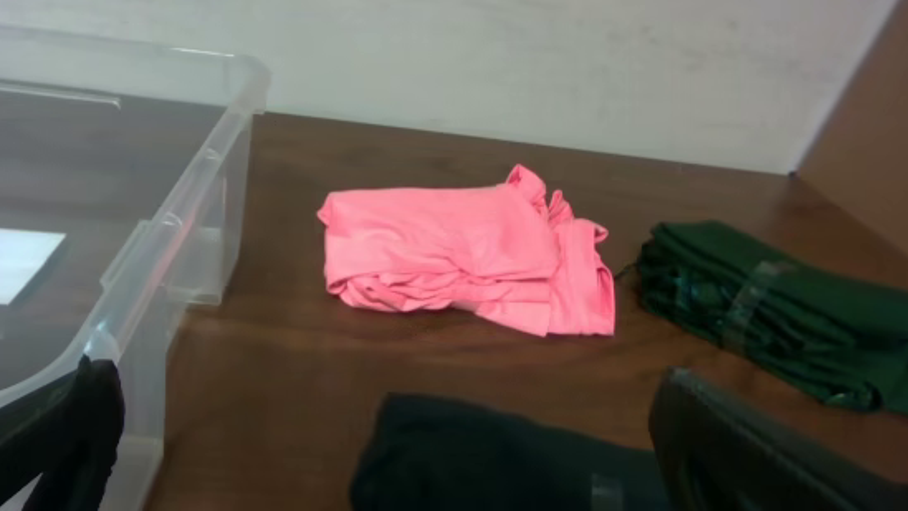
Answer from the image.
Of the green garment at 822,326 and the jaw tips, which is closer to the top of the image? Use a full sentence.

The green garment at 822,326 is nearer the top of the image than the jaw tips.

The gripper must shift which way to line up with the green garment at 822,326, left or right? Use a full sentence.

In the photo, the green garment at 822,326 is found to the right of the gripper.

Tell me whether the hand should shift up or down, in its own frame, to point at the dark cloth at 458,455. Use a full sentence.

For pointing at the dark cloth at 458,455, the required vertical shift in the gripper frame is down.

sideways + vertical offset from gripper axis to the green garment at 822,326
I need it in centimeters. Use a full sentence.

The sideways and vertical offset from the gripper's axis to the green garment at 822,326 is 26.9 centimeters to the right and 13.1 centimeters down.

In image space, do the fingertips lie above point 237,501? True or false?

True.

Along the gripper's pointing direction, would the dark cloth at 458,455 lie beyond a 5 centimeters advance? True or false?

true

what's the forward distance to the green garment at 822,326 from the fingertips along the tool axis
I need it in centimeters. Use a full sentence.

Ignoring sideways offset, the green garment at 822,326 is ahead of the fingertips along the gripper's pointing direction by 20.0 centimeters.

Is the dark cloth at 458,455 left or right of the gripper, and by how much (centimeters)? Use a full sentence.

The arm's lateral step to align the jaws with the dark cloth at 458,455 is 3.3 centimeters to the right.

